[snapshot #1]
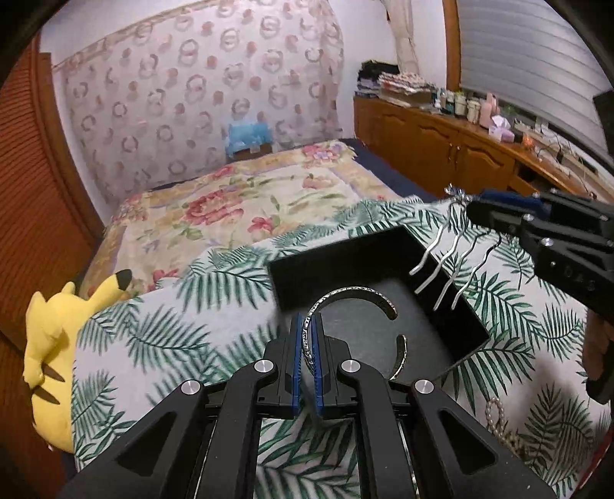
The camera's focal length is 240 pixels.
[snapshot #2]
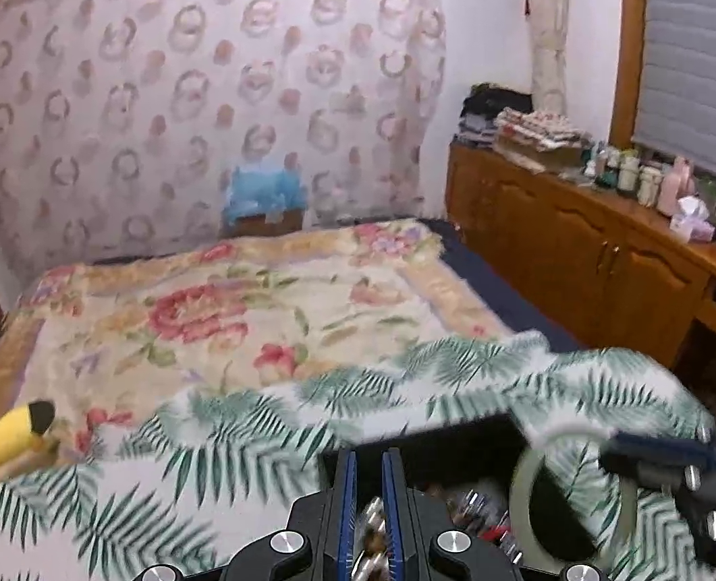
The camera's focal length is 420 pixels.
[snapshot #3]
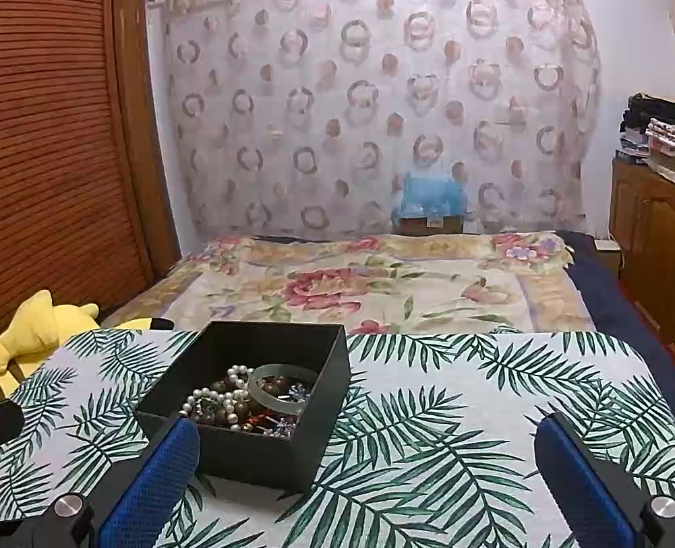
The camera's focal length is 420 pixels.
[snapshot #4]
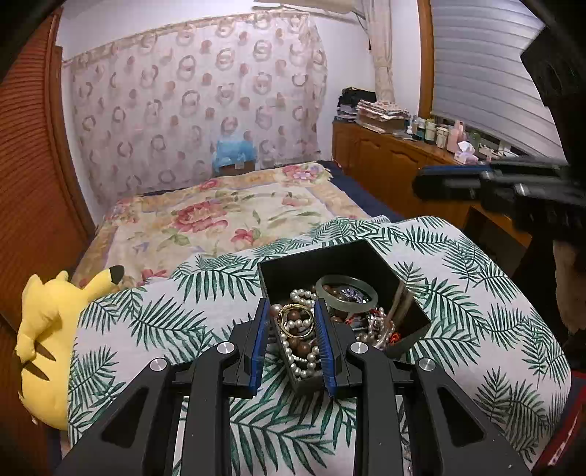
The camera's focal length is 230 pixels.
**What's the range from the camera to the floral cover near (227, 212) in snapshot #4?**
99.0 centimeters.

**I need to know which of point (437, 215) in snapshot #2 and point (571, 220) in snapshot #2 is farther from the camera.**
I think point (437, 215) in snapshot #2.

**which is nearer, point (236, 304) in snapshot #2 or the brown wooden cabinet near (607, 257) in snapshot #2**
It's point (236, 304) in snapshot #2.

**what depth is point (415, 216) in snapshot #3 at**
Looks like 203.2 centimeters.

